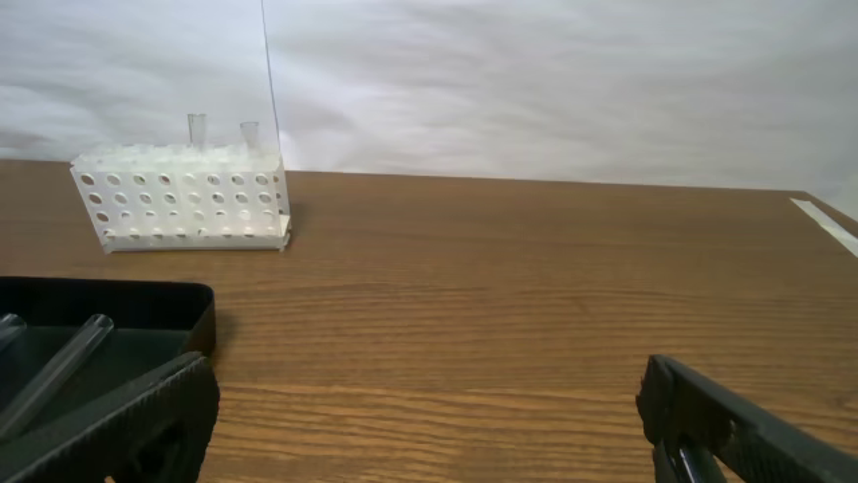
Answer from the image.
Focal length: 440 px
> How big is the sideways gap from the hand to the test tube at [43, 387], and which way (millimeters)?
Roughly 254 millimeters to the left.
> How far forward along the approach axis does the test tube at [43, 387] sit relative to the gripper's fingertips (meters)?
Around 0.13 meters to go.
